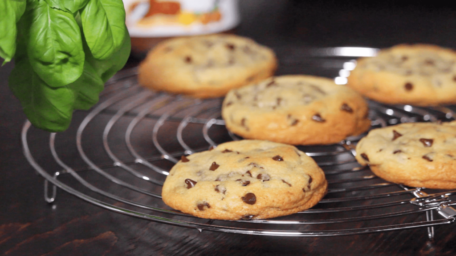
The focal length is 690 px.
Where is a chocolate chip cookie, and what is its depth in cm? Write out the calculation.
Position in the image: (245, 182)
Opposite edges: (163, 187), (324, 178)
Apparent span = sqrt((324 - 163)**2 + (187 - 178)**2) = 161 px
Physical span ~ 8.8 cm
Distance from the camera = focal length * physical span / apparent span = 690 * 8.8 / 161 = 37.7 cm
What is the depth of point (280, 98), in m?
0.47
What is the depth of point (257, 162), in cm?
38.3
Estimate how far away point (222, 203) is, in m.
0.36
